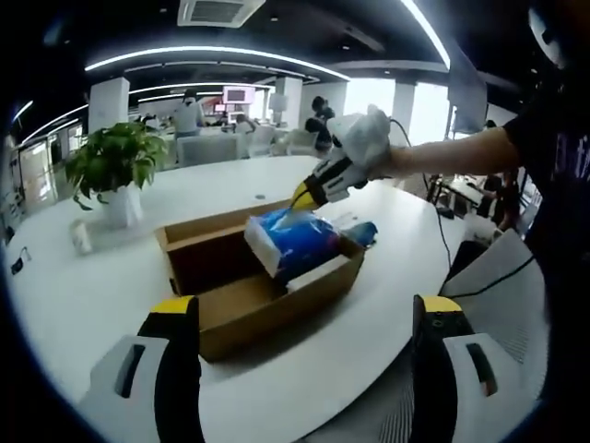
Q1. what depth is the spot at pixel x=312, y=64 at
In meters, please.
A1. Estimated at 4.102 meters.

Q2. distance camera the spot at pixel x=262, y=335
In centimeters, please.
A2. About 23.2 centimeters from the camera.

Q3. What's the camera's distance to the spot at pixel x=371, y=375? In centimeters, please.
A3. The spot at pixel x=371, y=375 sits about 19.2 centimeters away.

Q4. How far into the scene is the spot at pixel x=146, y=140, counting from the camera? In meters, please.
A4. The spot at pixel x=146, y=140 sits about 0.399 meters away.

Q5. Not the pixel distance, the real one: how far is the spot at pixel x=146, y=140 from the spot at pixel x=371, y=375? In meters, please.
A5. Straight line: 0.734 meters.

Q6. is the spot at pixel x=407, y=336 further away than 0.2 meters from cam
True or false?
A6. true

